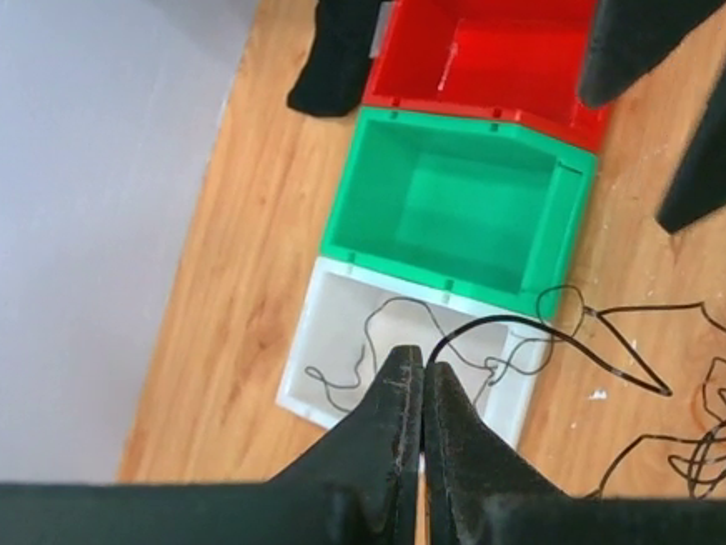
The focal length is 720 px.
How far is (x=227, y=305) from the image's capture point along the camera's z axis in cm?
73.3

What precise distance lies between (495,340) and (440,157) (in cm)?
16.4

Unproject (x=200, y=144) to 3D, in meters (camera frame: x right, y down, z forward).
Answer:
(-0.169, -0.135, 0.776)

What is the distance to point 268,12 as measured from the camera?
2.539 feet

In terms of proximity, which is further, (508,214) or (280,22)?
(280,22)

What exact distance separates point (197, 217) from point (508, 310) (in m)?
0.41

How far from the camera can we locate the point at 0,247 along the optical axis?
0.65 meters

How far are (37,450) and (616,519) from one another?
0.77m

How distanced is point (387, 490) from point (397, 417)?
1.08 inches

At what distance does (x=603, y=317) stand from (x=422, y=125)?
0.19 m

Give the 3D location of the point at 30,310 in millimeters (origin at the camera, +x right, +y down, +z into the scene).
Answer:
(-301, 35, 682)

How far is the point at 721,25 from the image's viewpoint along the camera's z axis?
48.1 centimetres

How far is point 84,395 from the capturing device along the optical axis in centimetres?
74.2

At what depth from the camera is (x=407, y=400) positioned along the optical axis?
0.367ft

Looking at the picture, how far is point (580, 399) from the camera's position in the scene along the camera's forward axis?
1.637 ft

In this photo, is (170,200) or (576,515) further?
(170,200)

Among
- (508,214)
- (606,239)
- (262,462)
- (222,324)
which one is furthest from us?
(222,324)

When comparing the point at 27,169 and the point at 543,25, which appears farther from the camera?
the point at 27,169

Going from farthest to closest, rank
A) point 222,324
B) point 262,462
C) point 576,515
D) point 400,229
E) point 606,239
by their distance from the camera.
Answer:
point 222,324
point 262,462
point 400,229
point 606,239
point 576,515

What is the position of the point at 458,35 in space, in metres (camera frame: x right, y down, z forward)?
(0.083, -0.203, 0.612)

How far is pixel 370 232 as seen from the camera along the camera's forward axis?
0.59 metres

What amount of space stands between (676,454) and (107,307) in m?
0.55

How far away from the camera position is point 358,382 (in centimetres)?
61.5
